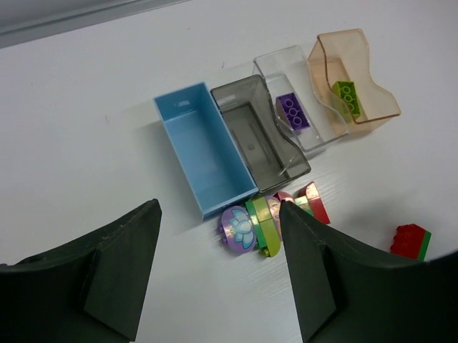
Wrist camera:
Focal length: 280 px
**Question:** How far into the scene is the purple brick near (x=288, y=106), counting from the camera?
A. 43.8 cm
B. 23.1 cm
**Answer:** A

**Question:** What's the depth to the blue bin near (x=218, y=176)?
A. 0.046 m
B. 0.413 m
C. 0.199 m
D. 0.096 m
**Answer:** B

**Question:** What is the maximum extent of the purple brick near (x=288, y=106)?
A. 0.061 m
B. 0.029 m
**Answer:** A

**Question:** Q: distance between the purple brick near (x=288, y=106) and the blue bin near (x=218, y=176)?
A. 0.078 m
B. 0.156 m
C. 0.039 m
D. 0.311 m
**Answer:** B

